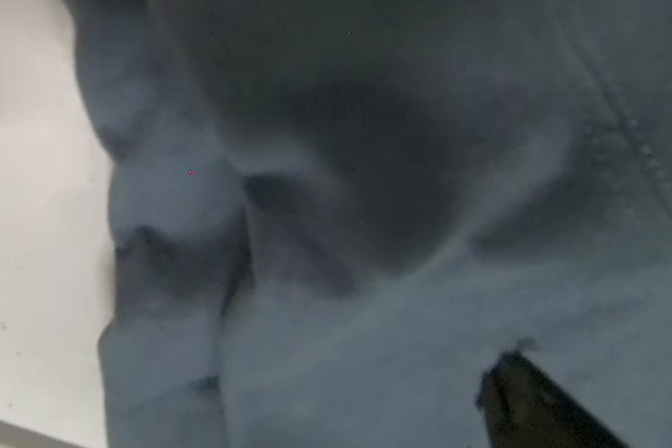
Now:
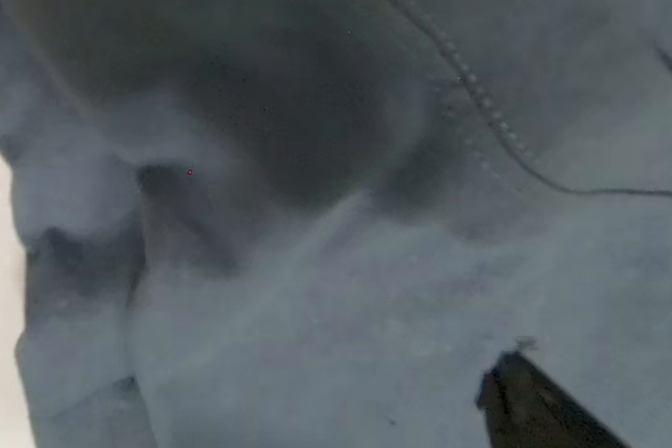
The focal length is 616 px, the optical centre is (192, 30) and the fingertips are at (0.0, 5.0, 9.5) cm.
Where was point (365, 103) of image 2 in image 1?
[509, 137]
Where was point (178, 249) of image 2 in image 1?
[288, 265]
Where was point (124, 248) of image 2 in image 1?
[221, 254]
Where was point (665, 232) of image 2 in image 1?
out of view
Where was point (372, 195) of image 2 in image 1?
[493, 228]
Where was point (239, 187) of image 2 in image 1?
[362, 210]
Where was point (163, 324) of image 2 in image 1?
[260, 336]
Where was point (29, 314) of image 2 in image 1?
[118, 310]
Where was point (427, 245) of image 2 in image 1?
[541, 281]
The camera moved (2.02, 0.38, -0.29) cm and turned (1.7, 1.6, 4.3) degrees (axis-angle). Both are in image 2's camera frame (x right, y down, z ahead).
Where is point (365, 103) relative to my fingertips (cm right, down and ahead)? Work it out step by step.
Same point in image 1: (509, 137)
Lens distortion: small
With the camera's turn undone = (509, 137) rotated by (-1.7, -1.6, -4.3) degrees = (497, 131)
Disparity in x = 497 - 365 = 132 px
Pixels from centre = 497 - 192 = 305 px
Depth = (focal length * move right - pixels from centre * move ahead) / disparity = (616 * 2.02 - 305 * (-0.29)) / 132 = (1244.32 - (-88.45)) / 132 = 1332.77 / 132 = 10.1 cm
Right of the camera = (x - centre x) * depth / focal length = (365 - 192) * 10.1 / 616 = 2.8 cm
Down from the camera = (y - centre y) * depth / focal length = (103 - 30) * 10.1 / 616 = 1.2 cm
Offset = (right, down, depth) - fingertips = (2.8, 1.2, 10.1) - (0.0, 5.0, 9.5) = (2.8, -3.8, 0.6) cm
Is that point where the fingertips would close? no
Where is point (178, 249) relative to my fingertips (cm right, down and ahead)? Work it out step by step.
Same point in image 1: (288, 265)
Lens distortion: small
With the camera's turn undone = (288, 265) rotated by (-1.7, -1.6, -4.3) degrees = (290, 278)
Disparity in x = 290 - 178 = 112 px
Pixels from centre = 290 - 192 = 98 px
Depth = (focal length * move right - pixels from centre * move ahead) / disparity = (616 * 2.02 - 98 * (-0.29)) / 112 = (1244.32 - (-28.42)) / 112 = 1272.74 / 112 = 11.4 cm
Right of the camera: about -0.3 cm
Down from the camera: about 3.8 cm
Offset = (right, down, depth) - fingertips = (-0.3, 3.8, 11.4) - (0.0, 5.0, 9.5) = (-0.3, -1.2, 1.9) cm
Is that point where the fingertips would close? no
